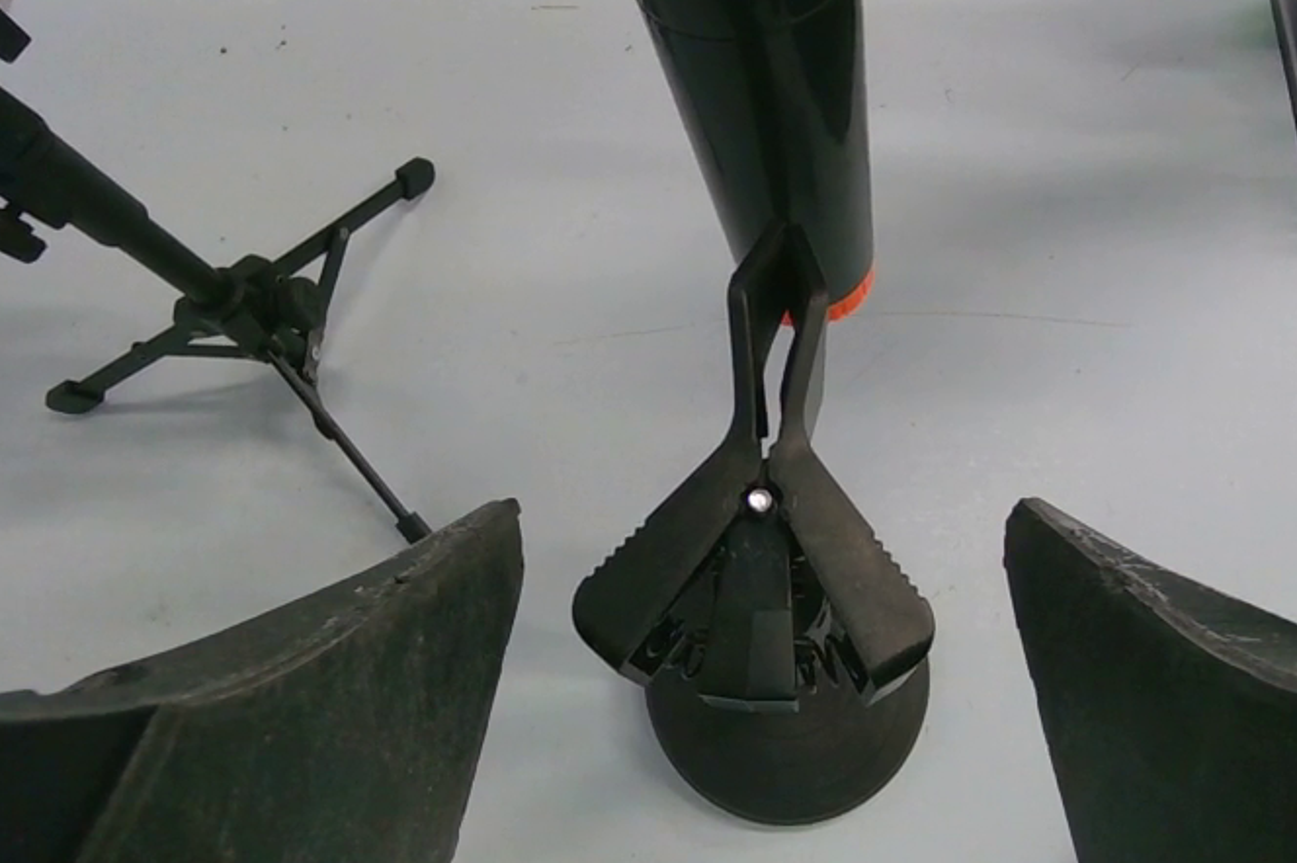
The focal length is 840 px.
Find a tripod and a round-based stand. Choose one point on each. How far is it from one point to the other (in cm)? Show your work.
Tripod: pixel (251, 303), depth ≈ 32.7 cm
Round-based stand: pixel (786, 768), depth ≈ 30.6 cm
Gap in the image plane ≈ 27.1 cm
Depth gap = 32.7 - 30.6 = 2.1 cm
Total distance = √(gap in the image plane² + depth gap²) = √(27.1² + 2.1²) = 27.2 cm
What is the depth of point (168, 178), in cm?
42.8
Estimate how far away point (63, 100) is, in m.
0.449
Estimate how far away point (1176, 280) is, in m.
0.390
